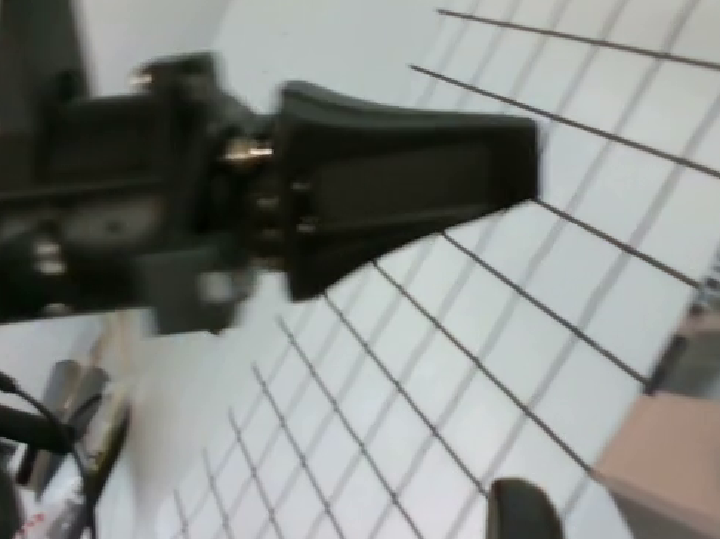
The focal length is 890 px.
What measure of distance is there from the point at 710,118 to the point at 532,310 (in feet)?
0.37

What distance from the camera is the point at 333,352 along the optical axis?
0.55 meters

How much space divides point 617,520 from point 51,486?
2.117 feet

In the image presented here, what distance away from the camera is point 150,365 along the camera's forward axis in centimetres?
80.7

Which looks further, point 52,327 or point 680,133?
point 52,327

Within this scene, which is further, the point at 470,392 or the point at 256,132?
the point at 470,392

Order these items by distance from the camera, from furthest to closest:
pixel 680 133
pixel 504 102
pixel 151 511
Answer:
1. pixel 151 511
2. pixel 504 102
3. pixel 680 133

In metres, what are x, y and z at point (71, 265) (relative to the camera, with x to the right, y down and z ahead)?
(-0.072, -0.001, 0.224)

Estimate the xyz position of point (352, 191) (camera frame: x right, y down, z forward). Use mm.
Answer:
(-2, -21, 236)

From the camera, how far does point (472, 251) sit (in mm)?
481

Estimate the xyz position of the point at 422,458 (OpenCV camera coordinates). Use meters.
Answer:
(0.030, 0.093, 0.437)

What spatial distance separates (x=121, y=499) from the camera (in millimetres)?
727

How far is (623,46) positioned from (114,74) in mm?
673

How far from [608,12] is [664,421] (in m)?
0.24

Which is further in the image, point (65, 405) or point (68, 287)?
point (65, 405)

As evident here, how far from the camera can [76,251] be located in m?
0.22

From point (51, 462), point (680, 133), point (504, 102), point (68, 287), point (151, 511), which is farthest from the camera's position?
point (51, 462)

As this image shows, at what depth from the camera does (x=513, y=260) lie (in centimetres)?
45.0

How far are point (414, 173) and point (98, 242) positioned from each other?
8.3 centimetres

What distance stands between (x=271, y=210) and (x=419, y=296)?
10.95 inches

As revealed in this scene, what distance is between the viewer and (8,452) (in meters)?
0.80

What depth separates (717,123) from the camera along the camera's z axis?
372 mm

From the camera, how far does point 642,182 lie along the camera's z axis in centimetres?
39.5
